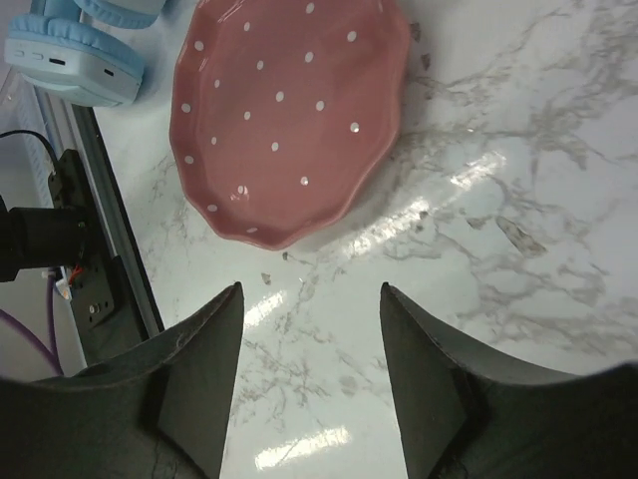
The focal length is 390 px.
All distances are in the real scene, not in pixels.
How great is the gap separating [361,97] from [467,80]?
0.188 ft

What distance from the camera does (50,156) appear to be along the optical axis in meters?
0.46

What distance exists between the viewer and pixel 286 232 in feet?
0.84

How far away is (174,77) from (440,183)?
0.22 meters

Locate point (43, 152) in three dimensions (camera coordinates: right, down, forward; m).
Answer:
(-0.353, -0.114, 0.498)

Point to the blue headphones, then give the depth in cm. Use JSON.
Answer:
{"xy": [81, 51], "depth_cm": 29.3}

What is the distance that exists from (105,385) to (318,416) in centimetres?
22.9

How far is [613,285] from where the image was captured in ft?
0.55

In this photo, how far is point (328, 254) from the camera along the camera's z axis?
0.25 metres

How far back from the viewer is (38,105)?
1.644ft

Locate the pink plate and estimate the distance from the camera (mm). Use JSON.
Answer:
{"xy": [290, 111], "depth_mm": 255}

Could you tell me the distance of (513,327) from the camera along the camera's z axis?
0.626ft

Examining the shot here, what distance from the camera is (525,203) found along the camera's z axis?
0.19 m

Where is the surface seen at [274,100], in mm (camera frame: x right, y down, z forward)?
(-29, -94, 262)

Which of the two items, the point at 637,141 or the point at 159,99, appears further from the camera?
the point at 159,99

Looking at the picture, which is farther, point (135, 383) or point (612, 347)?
point (612, 347)

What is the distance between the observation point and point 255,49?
271mm

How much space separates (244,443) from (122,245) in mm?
235
